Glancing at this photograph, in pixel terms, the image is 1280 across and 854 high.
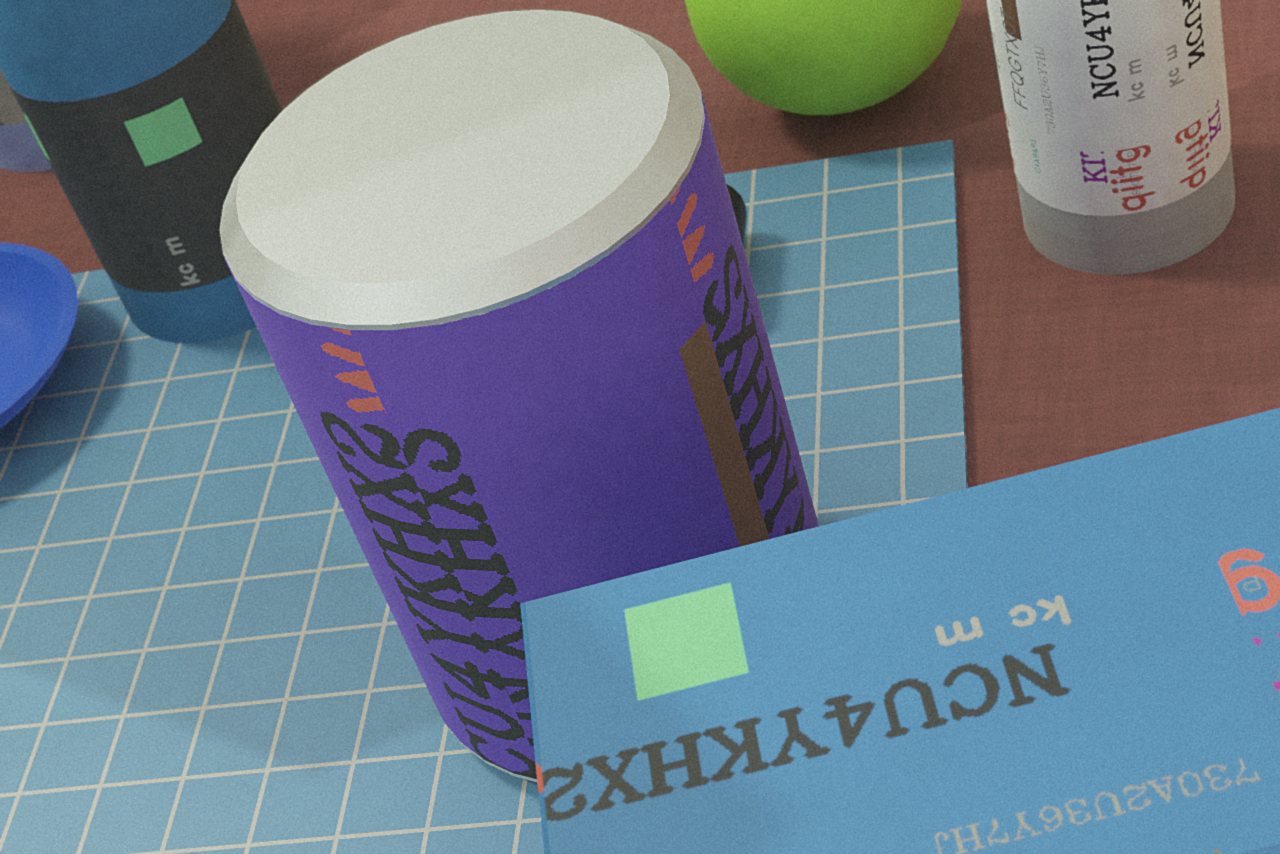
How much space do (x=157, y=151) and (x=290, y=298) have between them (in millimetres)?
165

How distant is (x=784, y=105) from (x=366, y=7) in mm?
158

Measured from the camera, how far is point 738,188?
48.2 cm

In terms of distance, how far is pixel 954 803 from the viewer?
23.0 cm

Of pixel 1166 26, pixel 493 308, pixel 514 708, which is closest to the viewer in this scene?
pixel 493 308

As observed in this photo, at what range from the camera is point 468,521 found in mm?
321

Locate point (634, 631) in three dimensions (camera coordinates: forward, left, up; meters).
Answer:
(0.260, 0.001, -0.024)

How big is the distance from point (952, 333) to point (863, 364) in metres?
0.019

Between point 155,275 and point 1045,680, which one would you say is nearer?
point 1045,680

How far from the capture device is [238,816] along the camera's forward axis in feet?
1.253

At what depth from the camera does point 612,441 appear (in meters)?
0.314

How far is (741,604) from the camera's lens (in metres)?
0.259

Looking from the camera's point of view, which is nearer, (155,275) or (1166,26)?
(1166,26)

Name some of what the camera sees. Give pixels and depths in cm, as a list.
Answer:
- can [514,332]: 29.8 cm

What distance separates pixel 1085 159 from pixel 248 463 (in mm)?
180

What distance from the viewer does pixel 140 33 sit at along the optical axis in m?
0.440

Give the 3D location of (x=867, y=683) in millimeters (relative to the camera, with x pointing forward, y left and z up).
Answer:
(245, -25, -29)

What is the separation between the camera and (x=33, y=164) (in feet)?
1.859
